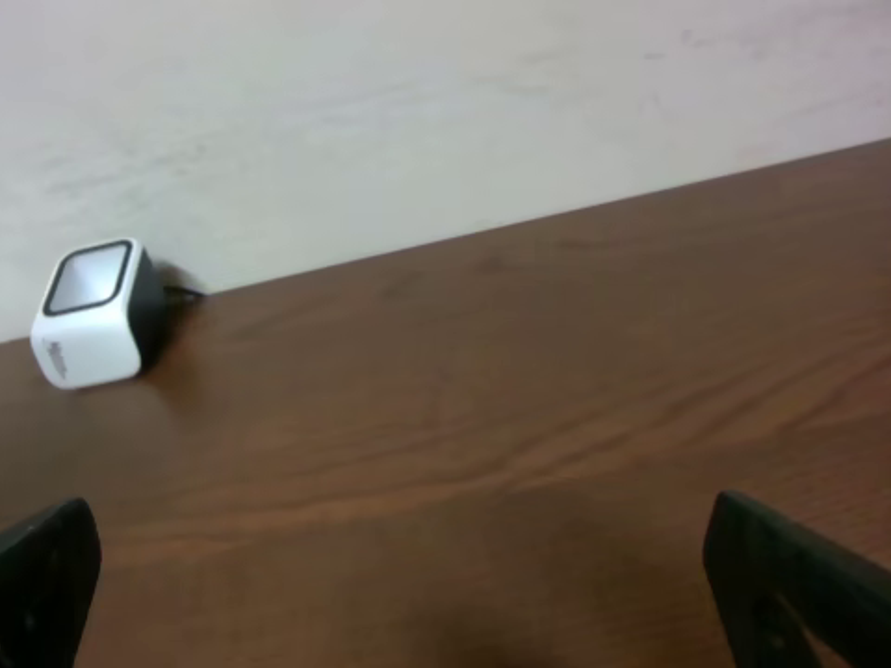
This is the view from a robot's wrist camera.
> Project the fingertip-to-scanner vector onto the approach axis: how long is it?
about 36.1 cm
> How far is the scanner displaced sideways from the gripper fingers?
23.9 cm left
